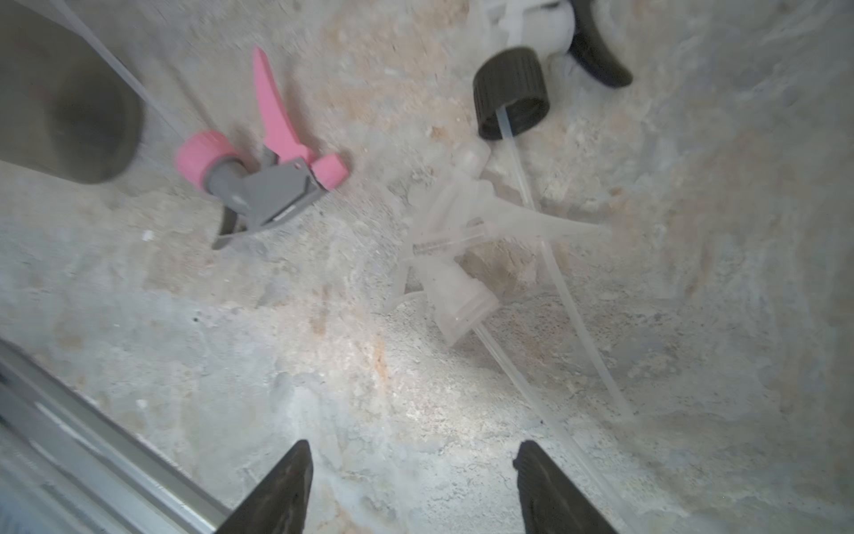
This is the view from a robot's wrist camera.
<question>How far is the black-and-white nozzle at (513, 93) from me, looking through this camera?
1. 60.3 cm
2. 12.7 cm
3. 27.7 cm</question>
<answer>2. 12.7 cm</answer>
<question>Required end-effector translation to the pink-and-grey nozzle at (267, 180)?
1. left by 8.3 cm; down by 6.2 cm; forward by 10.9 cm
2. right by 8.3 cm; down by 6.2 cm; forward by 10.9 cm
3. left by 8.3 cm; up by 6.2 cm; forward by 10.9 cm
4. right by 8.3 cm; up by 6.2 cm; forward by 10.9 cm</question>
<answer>3. left by 8.3 cm; up by 6.2 cm; forward by 10.9 cm</answer>
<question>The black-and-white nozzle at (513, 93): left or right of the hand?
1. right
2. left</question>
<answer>1. right</answer>
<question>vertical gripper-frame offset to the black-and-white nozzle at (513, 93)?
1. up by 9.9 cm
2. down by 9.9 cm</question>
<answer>1. up by 9.9 cm</answer>
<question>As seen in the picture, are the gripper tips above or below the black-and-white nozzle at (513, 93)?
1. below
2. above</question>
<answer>1. below</answer>
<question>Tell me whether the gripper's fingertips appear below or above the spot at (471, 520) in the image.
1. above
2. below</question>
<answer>1. above</answer>
